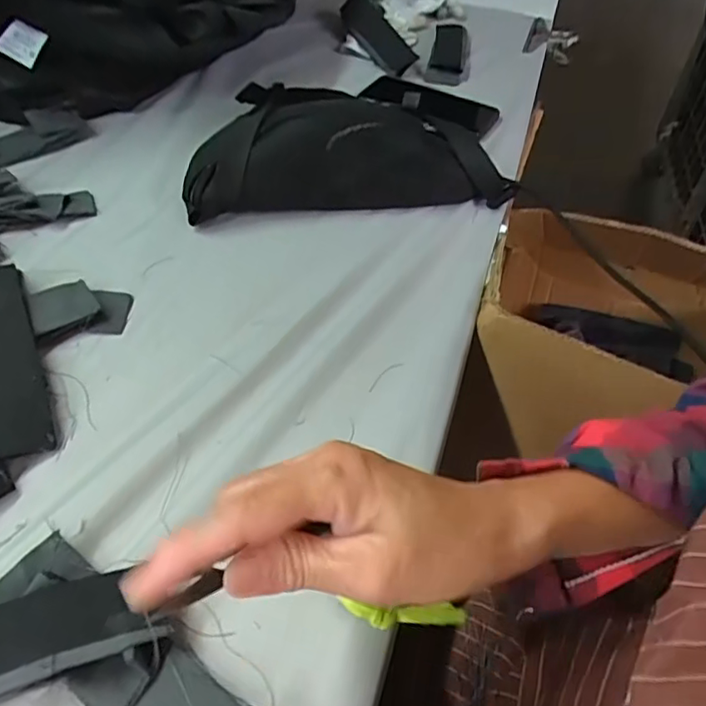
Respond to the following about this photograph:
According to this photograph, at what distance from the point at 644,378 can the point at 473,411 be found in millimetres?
136

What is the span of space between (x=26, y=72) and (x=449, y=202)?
470 mm

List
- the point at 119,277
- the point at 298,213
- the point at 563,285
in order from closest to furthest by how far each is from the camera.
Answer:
the point at 119,277 → the point at 298,213 → the point at 563,285

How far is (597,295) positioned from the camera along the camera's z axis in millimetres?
963

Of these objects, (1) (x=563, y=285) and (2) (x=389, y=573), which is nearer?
(2) (x=389, y=573)

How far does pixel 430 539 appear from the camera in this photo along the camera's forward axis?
21.5cm

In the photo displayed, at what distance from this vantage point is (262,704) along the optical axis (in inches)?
11.48

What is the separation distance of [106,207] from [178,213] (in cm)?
7.6

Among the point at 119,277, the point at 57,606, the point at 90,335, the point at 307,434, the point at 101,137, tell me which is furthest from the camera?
the point at 101,137

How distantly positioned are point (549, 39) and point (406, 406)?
0.676 m

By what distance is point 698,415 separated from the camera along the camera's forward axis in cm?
30.7

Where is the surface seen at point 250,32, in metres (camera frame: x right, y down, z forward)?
(-0.108, -0.337, 0.609)

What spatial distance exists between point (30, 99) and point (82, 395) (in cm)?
41.5

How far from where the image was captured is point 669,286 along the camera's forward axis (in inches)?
35.75

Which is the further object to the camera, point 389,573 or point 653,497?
point 653,497

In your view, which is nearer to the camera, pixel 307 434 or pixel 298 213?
pixel 307 434

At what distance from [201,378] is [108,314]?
0.105 meters

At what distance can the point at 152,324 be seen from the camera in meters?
0.464

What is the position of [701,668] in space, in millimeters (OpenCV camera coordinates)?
(119, 108, 198)

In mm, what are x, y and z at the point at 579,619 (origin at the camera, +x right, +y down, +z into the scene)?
(132, 155, 337)

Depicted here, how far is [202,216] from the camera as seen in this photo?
1.747ft

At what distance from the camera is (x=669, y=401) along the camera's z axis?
439 mm

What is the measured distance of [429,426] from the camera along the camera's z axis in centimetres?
42.4
